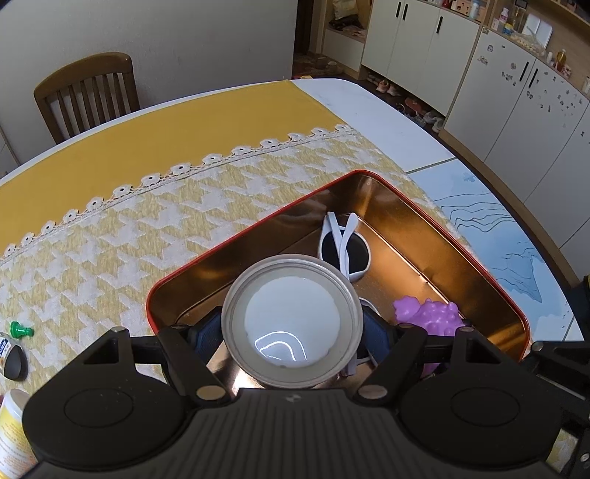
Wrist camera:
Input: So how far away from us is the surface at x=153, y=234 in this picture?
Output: 0.226 m
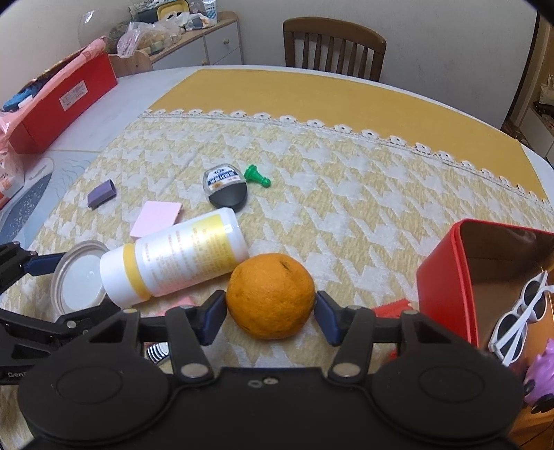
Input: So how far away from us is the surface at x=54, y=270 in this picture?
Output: 0.173 m
